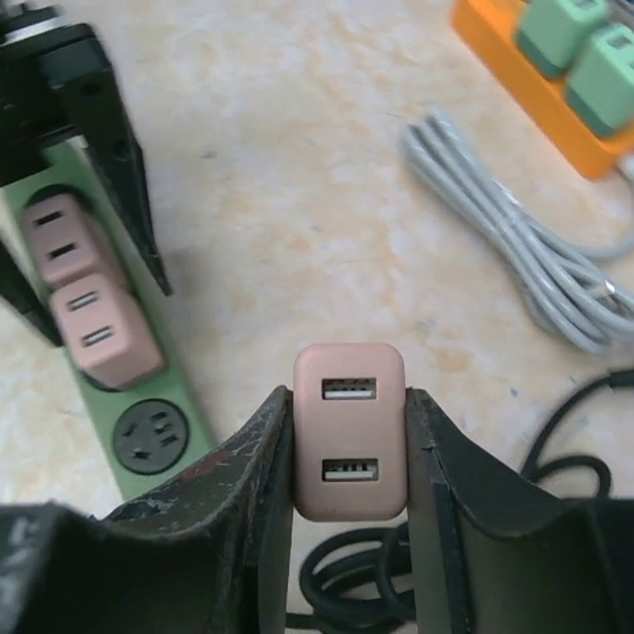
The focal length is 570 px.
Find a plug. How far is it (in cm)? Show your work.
Location: (350, 443)
Edges: (348, 343), (351, 520)
Apparent size = √((351 - 348)² + (520 - 343)²) = 177 px
True size ≈ 3.8 cm
Distance = focal length · true size / apparent size = 570 · 3.8 / 177 = 12.2 cm
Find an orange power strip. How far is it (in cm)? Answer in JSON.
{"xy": [522, 79], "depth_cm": 36.4}
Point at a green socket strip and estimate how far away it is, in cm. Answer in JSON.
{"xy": [160, 395], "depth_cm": 27.9}
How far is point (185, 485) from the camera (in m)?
0.08
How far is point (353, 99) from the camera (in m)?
0.37
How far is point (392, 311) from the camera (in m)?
0.33
